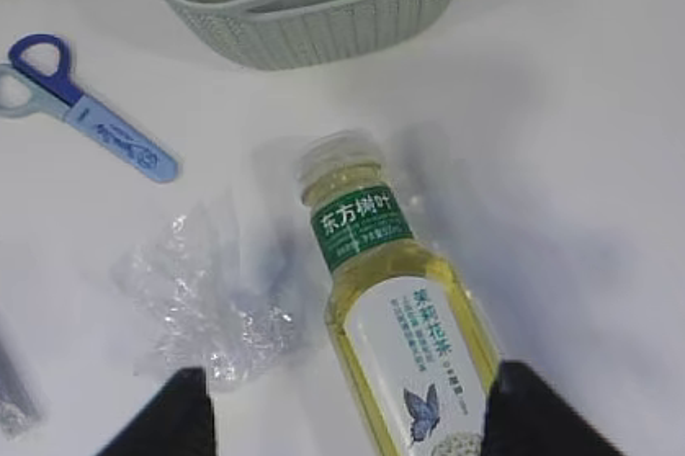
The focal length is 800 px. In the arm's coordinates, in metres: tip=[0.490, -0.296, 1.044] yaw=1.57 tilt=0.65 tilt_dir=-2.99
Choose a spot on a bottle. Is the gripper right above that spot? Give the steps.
Bottle: at (406, 366)
Going straight down, the gripper lands at: (395, 393)
Gap right in the image: about 0.004 m
Gap up in the image: about 0.010 m
Image right, in the arm's axes = (cos(yaw), sin(yaw)) = (cos(1.57), sin(1.57)) = (0.001, 1.000)
Image up, in the arm's axes = (-sin(yaw), cos(yaw)) = (-1.000, 0.001)
Move = gap right * image right + gap up * image up = 0.004 * (0.001, 1.000) + 0.010 * (-1.000, 0.001) = (-0.010, 0.004) m
New position = tip + move = (0.490, -0.296) + (-0.010, 0.004) = (0.480, -0.292) m
Distance to move = sqrt((-0.010)^2 + 0.004^2) = 0.011 m
Lined up (within 0.02 m)? 0.011 < 0.02, so yes
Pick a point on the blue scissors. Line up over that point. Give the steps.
Blue scissors: at (79, 110)
Going straight down, the gripper lands at: (395, 393)
Gap right in the image: about -0.167 m
Gap up in the image: about 0.149 m
Image right, in the arm's axes = (cos(yaw), sin(yaw)) = (cos(1.57), sin(1.57)) = (0.001, 1.000)
Image up, in the arm's axes = (-sin(yaw), cos(yaw)) = (-1.000, 0.001)
Move = gap right * image right + gap up * image up = -0.167 * (0.001, 1.000) + 0.149 * (-1.000, 0.001) = (-0.149, -0.167) m
New position = tip + move = (0.490, -0.296) + (-0.149, -0.167) = (0.341, -0.463) m
Distance to move = sqrt((-0.149)^2 + (-0.167)^2) = 0.224 m
Already lined up (within 0.02 m)? 0.224 >= 0.02, so no
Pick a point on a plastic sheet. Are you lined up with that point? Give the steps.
Plastic sheet: at (193, 301)
Going straight down, the gripper lands at: (395, 393)
Gap right in the image: about -0.102 m
Gap up in the image: about 0.046 m
Image right, in the arm's axes = (cos(yaw), sin(yaw)) = (cos(1.57), sin(1.57)) = (0.001, 1.000)
Image up, in the arm's axes = (-sin(yaw), cos(yaw)) = (-1.000, 0.001)
Move = gap right * image right + gap up * image up = -0.102 * (0.001, 1.000) + 0.046 * (-1.000, 0.001) = (-0.046, -0.102) m
New position = tip + move = (0.490, -0.296) + (-0.046, -0.102) = (0.444, -0.398) m
Distance to move = sqrt((-0.046)^2 + (-0.102)^2) = 0.112 m
Lined up (within 0.02 m)? 0.112 >= 0.02, so no
